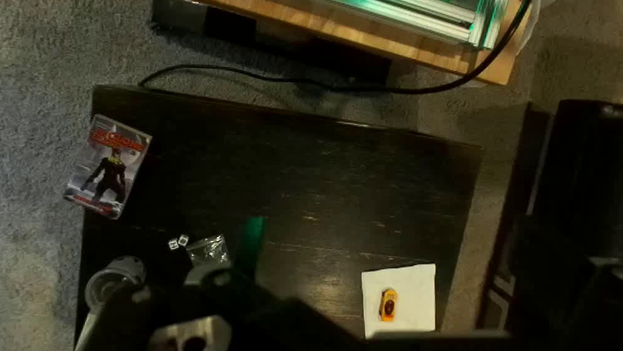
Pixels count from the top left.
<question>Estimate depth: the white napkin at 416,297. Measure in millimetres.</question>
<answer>Looks like 1023 millimetres.</answer>
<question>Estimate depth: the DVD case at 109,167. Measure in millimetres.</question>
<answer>Looks like 893 millimetres.</answer>
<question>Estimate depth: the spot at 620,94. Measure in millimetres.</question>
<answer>Looks like 1454 millimetres.</answer>
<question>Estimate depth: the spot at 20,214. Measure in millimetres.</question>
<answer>Looks like 1287 millimetres.</answer>
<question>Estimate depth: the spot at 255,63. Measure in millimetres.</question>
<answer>Looks like 1289 millimetres.</answer>
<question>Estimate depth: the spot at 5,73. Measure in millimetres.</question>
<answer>Looks like 1215 millimetres.</answer>
